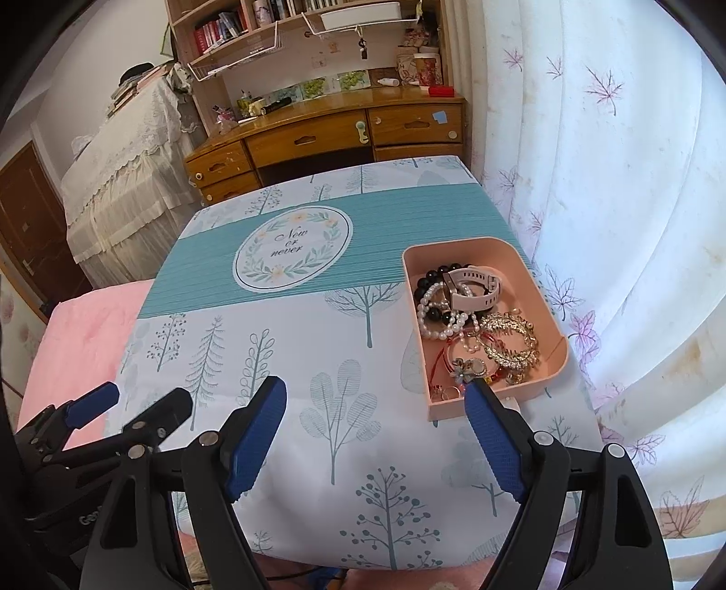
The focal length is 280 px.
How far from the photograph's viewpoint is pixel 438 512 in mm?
182

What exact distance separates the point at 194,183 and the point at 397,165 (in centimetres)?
105.4

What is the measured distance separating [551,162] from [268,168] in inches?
41.00

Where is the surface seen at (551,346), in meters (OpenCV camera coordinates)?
(0.170, 0.034, 0.228)

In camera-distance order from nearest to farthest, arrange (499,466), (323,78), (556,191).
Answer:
(499,466), (556,191), (323,78)

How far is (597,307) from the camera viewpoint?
36.0 cm

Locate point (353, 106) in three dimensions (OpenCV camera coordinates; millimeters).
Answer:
(-78, -736, 797)

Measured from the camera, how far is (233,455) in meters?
0.07

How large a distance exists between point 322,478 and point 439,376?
145mm

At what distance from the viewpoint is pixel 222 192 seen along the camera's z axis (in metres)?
1.07

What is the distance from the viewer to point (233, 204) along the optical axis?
56.9 cm

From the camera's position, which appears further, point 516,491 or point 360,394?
point 360,394

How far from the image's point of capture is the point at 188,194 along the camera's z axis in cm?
107.4

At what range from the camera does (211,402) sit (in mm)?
272

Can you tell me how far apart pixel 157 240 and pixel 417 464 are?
1.62 meters

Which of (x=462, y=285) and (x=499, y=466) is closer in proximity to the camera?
(x=499, y=466)

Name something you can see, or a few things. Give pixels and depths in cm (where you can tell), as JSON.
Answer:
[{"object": "pink tray", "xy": [546, 377]}, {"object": "curtain", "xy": [635, 204]}, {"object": "pale pink watch", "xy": [474, 286], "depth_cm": 31.3}]

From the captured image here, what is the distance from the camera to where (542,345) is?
0.805 feet
